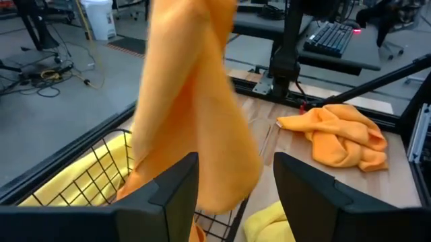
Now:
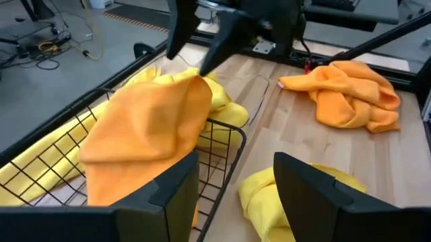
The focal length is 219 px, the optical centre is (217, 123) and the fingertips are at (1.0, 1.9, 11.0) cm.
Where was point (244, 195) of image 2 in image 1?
[250, 232]
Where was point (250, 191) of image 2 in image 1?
[255, 229]
